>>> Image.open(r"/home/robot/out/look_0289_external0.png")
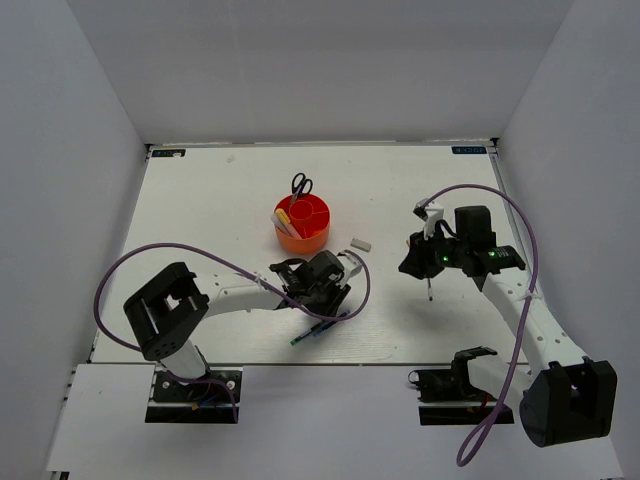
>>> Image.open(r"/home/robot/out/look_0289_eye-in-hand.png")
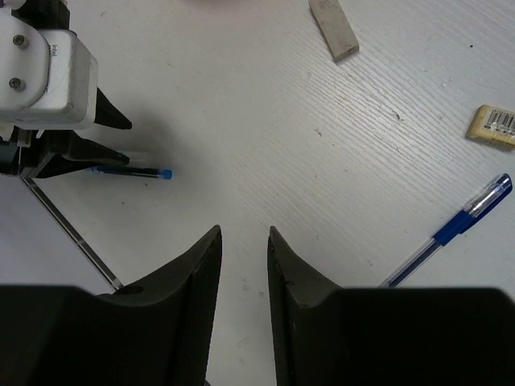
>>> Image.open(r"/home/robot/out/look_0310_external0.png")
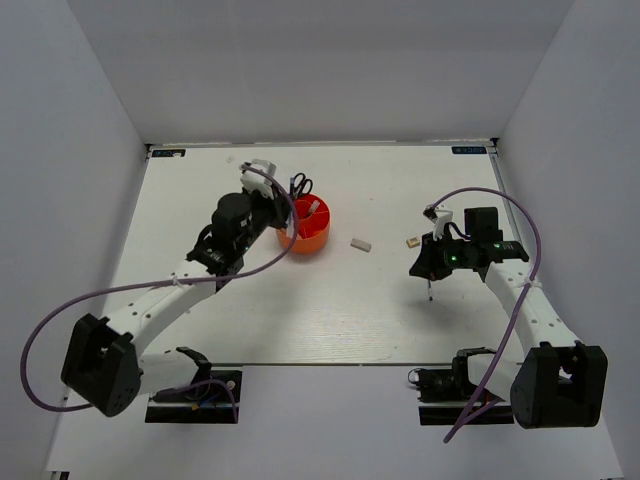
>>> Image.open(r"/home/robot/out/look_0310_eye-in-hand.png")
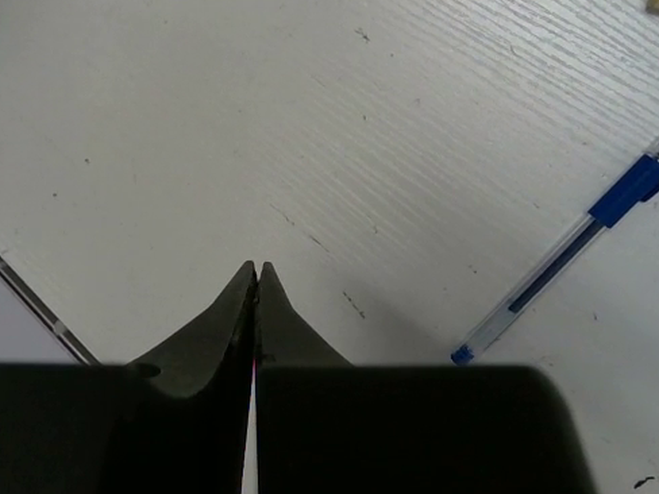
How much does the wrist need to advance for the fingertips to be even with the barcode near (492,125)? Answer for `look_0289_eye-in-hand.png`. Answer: The barcode near (492,125): 94 mm.
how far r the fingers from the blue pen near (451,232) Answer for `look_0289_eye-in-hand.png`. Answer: 170 mm.
